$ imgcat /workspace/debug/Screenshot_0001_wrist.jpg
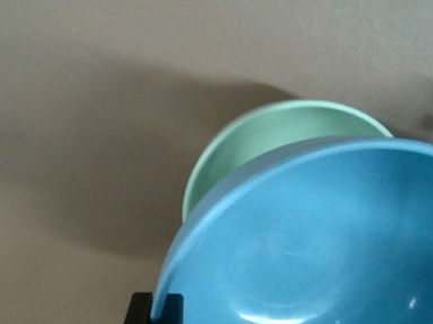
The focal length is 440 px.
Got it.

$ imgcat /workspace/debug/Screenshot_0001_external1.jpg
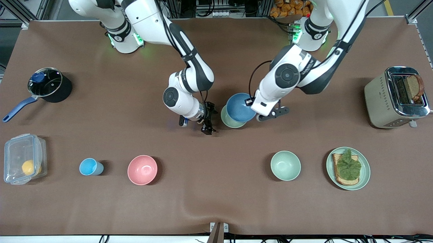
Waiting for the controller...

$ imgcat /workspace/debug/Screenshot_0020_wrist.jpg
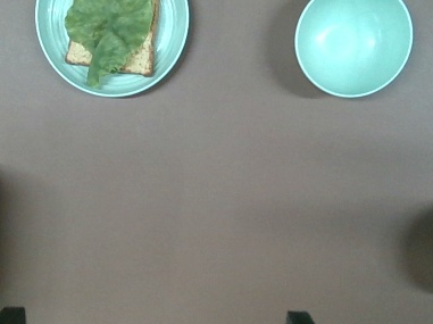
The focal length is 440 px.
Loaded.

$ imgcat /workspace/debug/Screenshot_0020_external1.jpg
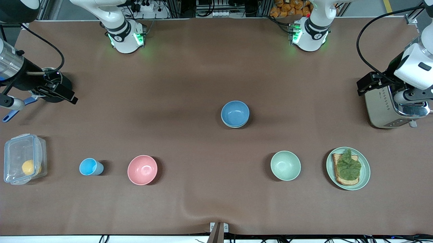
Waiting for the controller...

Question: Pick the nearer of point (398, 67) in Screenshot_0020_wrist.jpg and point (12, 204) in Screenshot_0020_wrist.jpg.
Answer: Point (398, 67) in Screenshot_0020_wrist.jpg.

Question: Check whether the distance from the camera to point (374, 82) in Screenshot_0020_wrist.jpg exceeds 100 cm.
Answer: No.

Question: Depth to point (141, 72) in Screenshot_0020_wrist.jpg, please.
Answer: 57 cm.

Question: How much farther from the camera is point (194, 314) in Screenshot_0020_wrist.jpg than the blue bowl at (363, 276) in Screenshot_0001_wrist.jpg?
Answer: 44 cm.

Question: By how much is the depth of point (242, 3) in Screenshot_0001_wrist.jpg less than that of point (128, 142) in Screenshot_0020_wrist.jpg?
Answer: 34 cm.

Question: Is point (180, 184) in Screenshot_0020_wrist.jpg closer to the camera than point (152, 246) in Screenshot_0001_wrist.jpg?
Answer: No.

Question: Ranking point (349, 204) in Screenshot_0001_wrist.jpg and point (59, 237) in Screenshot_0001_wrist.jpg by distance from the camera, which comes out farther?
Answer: Point (59, 237) in Screenshot_0001_wrist.jpg.

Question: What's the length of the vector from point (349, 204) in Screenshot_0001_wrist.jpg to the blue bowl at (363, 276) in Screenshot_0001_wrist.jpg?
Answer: 4 cm.

